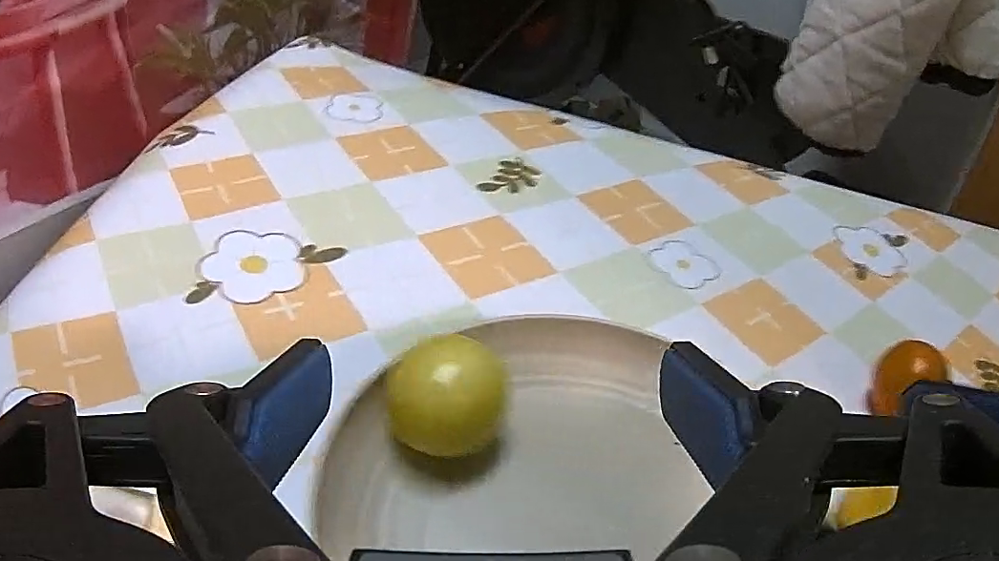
To push the yellow-green round fruit near (448, 409) away from the orange fruit near (906, 373), which side of the yellow-green round fruit near (448, 409) does my hand go on, right or left, from the camera's view? Answer in JSON.
Answer: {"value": "right"}
Someone behind the camera is looking at the yellow-green round fruit near (448, 409). Which way should they turn their head to see the orange fruit near (906, 373), left or right? Answer in JSON.
Answer: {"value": "right"}
